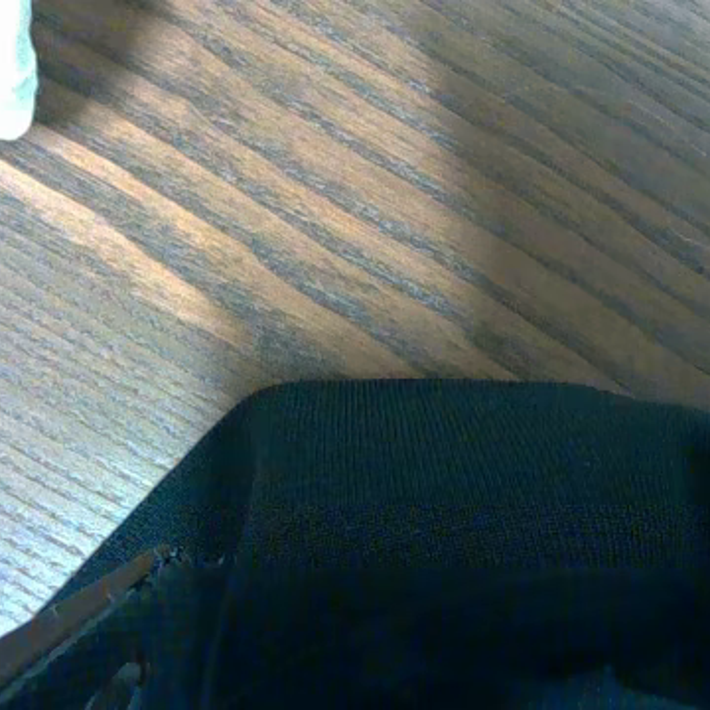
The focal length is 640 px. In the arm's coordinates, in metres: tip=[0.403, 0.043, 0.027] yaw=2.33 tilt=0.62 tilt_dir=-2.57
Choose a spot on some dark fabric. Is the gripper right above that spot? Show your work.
Dark fabric: pixel (474, 539)
Going straight down, the gripper lands at: (435, 574)
Offset right in the image ≈ 0.006 m
Offset up in the image ≈ 0.005 m
Image right, in the arm's axes = (cos(yaw), sin(yaw)) = (cos(2.33), sin(2.33)) = (-0.688, 0.725)
Image up, in the arm's axes = (-sin(yaw), cos(yaw)) = (-0.725, -0.688)
Move = offset right × image right + offset up × image up = 0.006 × (-0.688, 0.725) + 0.005 × (-0.725, -0.688) = (-0.008, 0.001) m
Goal = tip + move = (0.403, 0.043) + (-0.008, 0.001) = (0.395, 0.044) m
Distance to move = √((-0.008)² + 0.001²) = 0.008 m
Lined up (within 0.02 m)? 0.008 < 0.02, so yes
